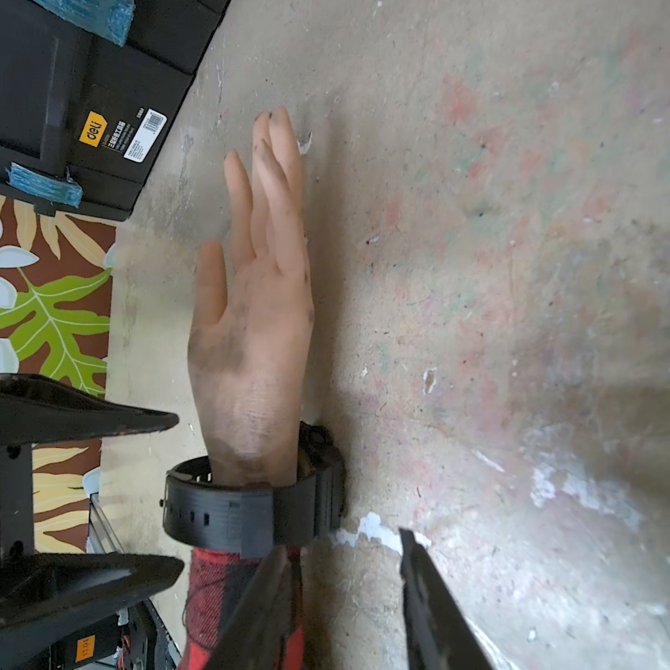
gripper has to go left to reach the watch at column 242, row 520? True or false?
true

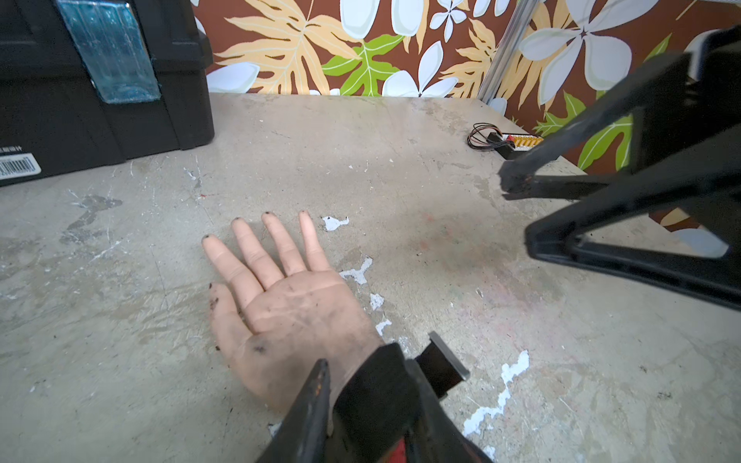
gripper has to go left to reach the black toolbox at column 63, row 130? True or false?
true

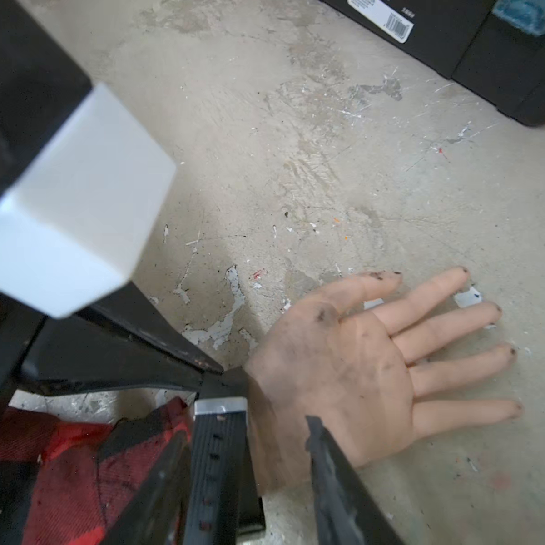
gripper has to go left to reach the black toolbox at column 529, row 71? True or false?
false

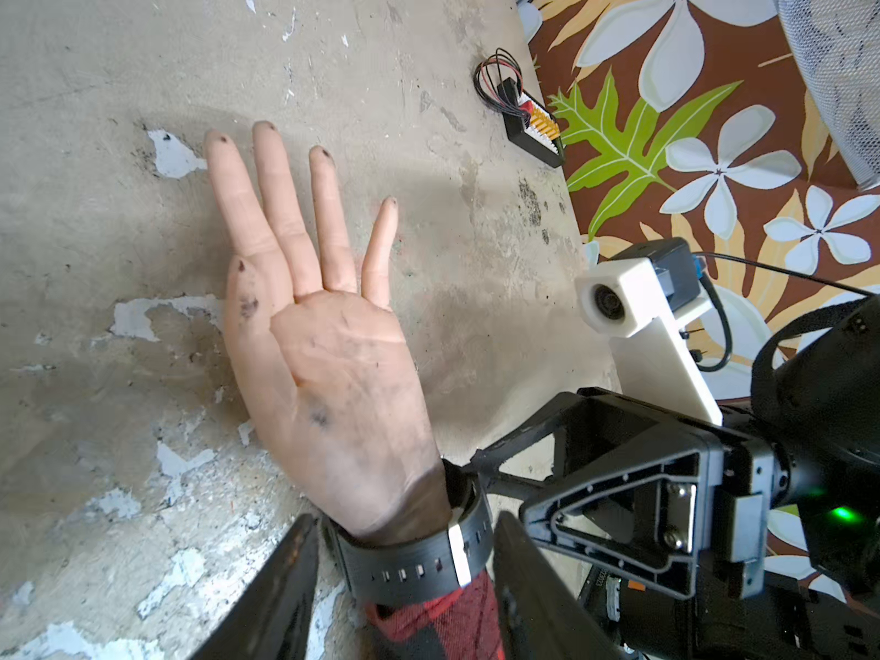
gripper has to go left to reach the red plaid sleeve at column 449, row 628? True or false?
false

